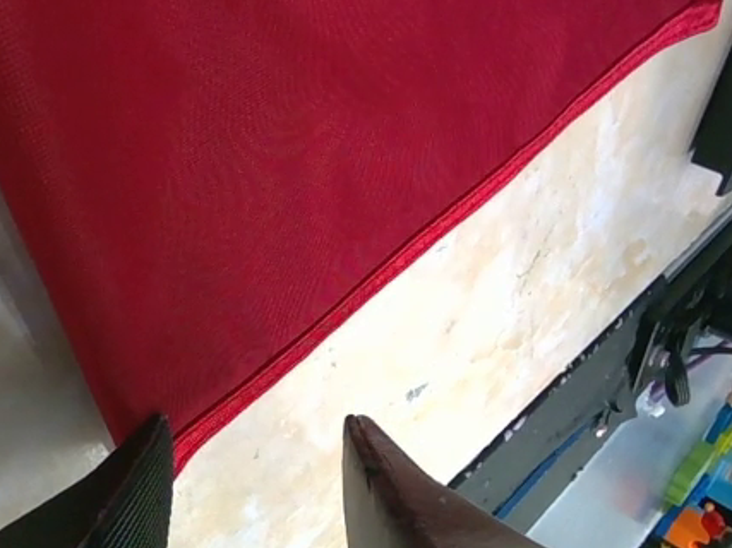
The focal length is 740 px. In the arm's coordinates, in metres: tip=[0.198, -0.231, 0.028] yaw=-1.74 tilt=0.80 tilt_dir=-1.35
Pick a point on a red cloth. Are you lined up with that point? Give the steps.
Red cloth: at (252, 100)
Where the gripper would land if lowered vertically: (212, 403)
Error right in the picture ≈ 0.012 m
Error up in the picture ≈ 0.062 m
Picture right, in the arm's axes = (cos(yaw), sin(yaw)) = (cos(-1.74), sin(-1.74)) = (-0.168, -0.986)
Picture up, in the arm's axes = (-sin(yaw), cos(yaw)) = (0.986, -0.168)
Move = error right * picture right + error up * picture up = 0.012 * (-0.168, -0.986) + 0.062 * (0.986, -0.168) = (0.059, -0.022) m
New position = tip + move = (0.198, -0.231) + (0.059, -0.022) = (0.257, -0.253) m
Distance to move = sqrt(0.059^2 + (-0.022)^2) = 0.063 m
Lined up (within 0.02 m)? 0.063 >= 0.02, so no
